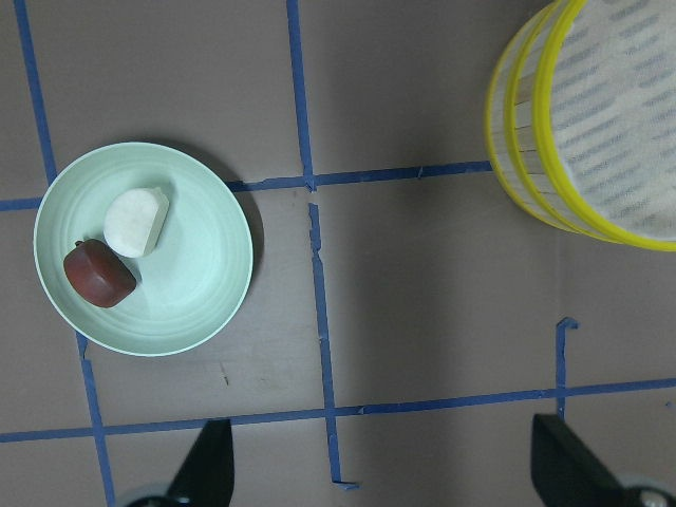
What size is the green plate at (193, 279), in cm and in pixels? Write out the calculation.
Real size ≈ 19.7 cm
Edge pixels: (34, 249), (251, 249)
Size in pixels = 251 − 34 = 217 px
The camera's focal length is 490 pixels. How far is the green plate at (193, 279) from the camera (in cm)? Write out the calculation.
Depth = focal length × real size / size in pixels = 490 × 19.7 / 217 = 44.5 cm
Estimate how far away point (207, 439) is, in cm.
13.2
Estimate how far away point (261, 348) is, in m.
0.499
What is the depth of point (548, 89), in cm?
33.9
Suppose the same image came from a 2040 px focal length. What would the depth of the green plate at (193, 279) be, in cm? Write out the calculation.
Depth = focal length × real size / size in pixels = 2040 × 19.7 / 217 = 185.2 cm
